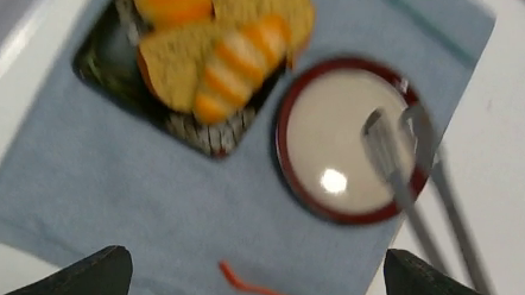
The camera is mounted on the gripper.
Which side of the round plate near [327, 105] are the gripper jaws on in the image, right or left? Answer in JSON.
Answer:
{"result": "left"}
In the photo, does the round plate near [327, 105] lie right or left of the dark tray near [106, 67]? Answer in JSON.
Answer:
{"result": "right"}
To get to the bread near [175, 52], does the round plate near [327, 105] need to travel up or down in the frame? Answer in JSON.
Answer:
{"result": "up"}
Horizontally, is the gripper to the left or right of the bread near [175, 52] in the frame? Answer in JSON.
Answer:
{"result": "right"}
